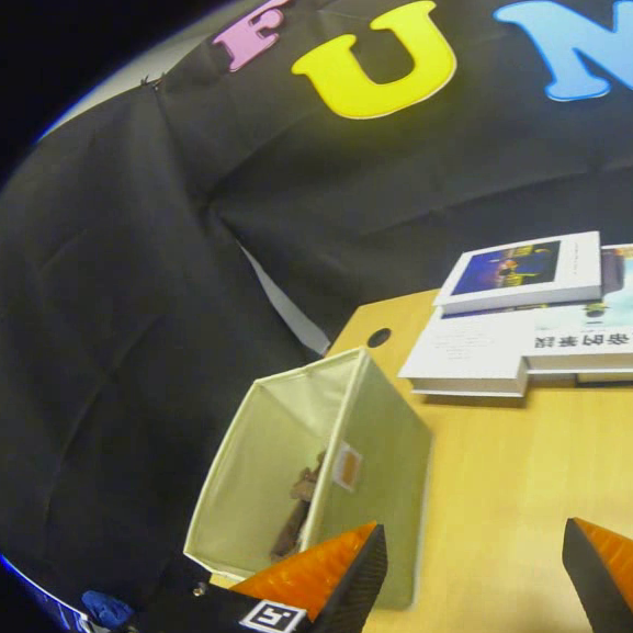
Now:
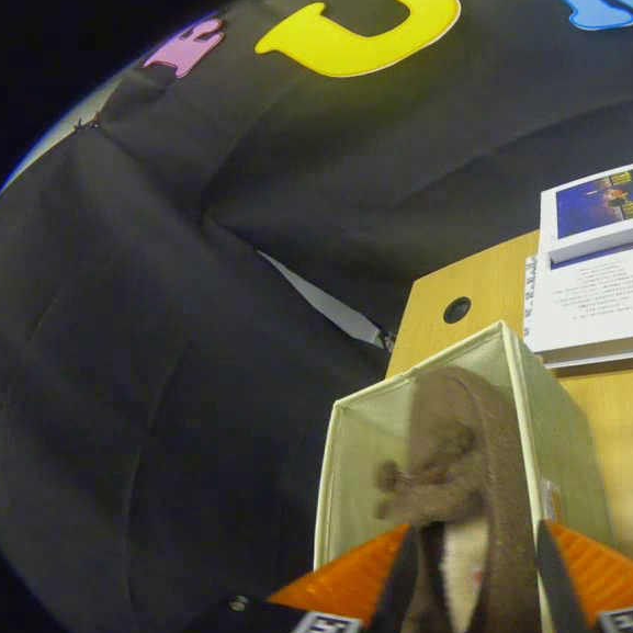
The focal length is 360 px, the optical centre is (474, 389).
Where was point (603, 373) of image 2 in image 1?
[458, 406]
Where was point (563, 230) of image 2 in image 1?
[457, 289]
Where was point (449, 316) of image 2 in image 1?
[371, 341]
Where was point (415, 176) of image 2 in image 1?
[381, 217]
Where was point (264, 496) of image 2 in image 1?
[187, 461]
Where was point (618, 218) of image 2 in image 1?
[497, 286]
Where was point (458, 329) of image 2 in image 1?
[373, 354]
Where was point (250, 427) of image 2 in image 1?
[192, 399]
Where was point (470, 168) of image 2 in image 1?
[426, 220]
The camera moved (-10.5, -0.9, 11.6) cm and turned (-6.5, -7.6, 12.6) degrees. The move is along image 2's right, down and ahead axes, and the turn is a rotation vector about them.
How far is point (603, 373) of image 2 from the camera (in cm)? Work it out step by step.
Same point in image 1: (458, 406)
Lens distortion: too large to triangulate
Depth by eye ≈ 38.0 cm
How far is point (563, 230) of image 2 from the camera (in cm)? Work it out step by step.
Same point in image 1: (457, 289)
Lens distortion: too large to triangulate
Depth by eye ≈ 37.7 cm
